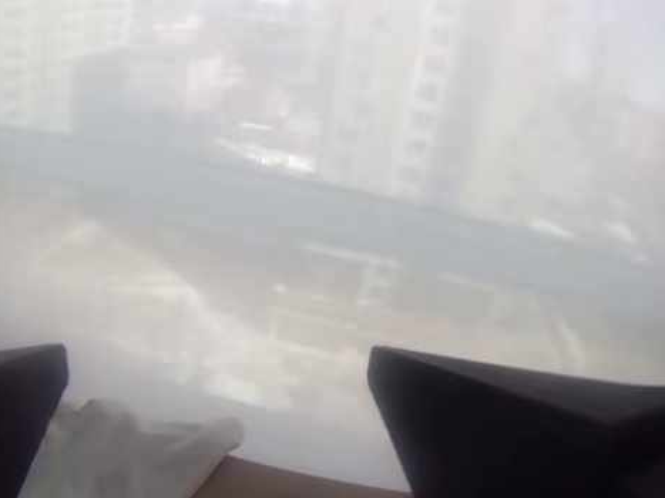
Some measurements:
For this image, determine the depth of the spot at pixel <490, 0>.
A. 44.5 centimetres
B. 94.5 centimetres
A

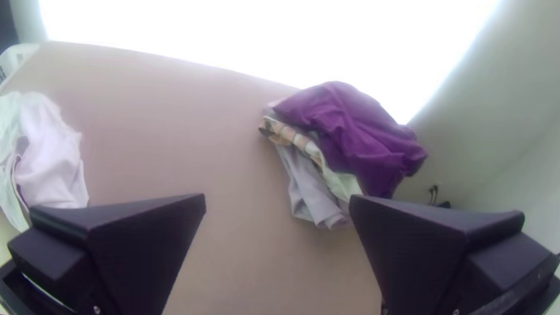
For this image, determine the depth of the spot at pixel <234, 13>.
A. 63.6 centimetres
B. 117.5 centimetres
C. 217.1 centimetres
A

